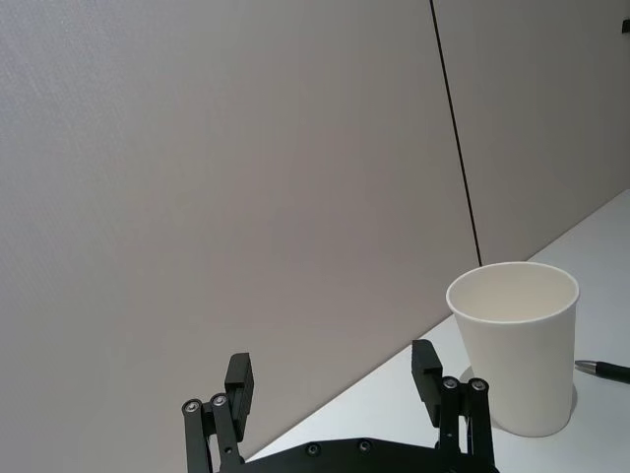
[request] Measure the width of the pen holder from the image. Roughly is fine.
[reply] Somewhere near 0.07 m.
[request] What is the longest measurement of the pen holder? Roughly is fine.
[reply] I'd say 0.13 m.
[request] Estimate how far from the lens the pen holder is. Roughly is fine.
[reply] Depth: 0.26 m.
